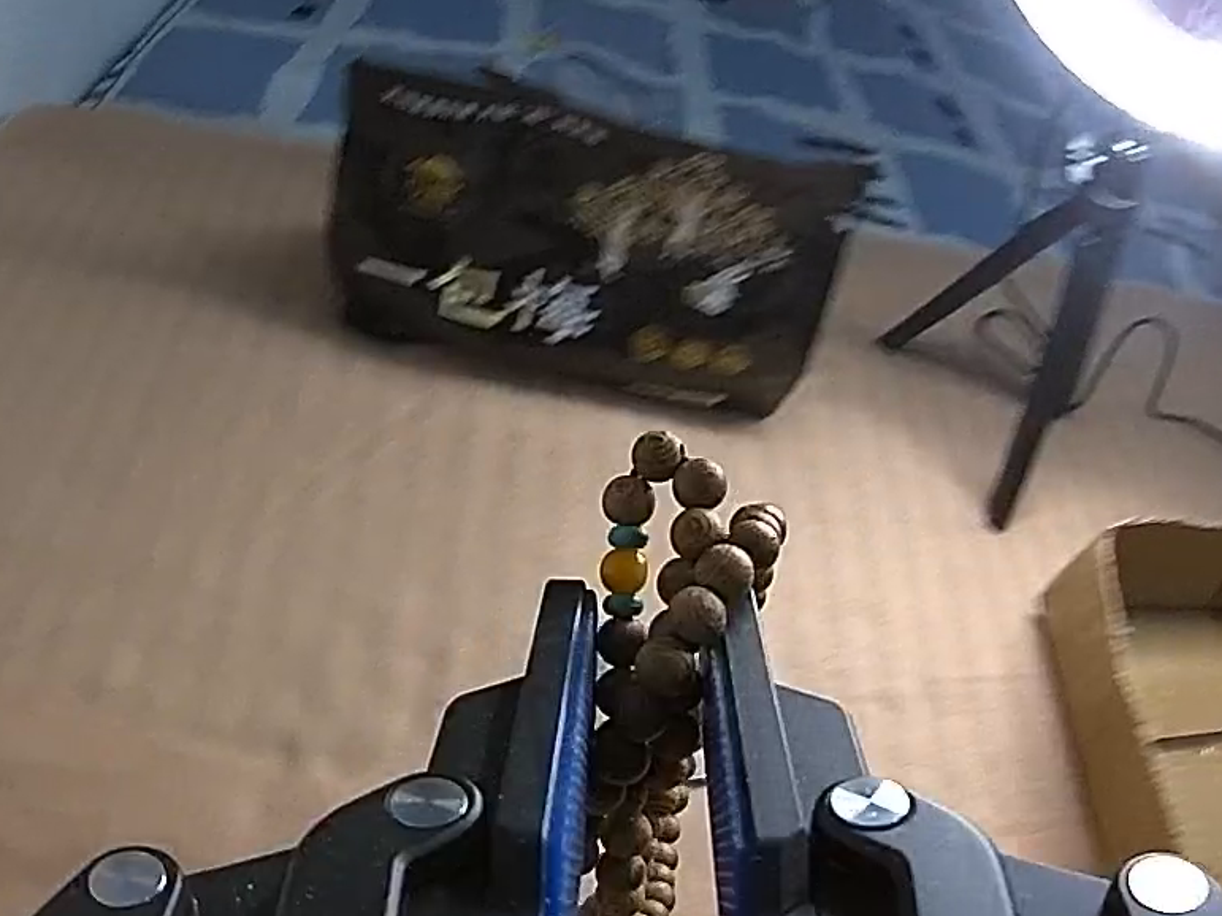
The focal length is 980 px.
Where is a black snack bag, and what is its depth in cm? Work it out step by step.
Pixel: (536, 227)
Edges: (336, 184), (828, 292)
Size in the image = sqrt((828 - 336)^2 + (292 - 184)^2) = 504 px
Real size ≈ 23.4 cm
Depth = focal length * real size / size in the image = 980 * 23.4 / 504 = 45.5 cm
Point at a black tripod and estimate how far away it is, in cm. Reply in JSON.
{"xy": [1099, 213], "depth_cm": 43.0}
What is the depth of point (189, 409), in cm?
41.6
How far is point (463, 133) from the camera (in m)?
0.416
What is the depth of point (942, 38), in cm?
100.9
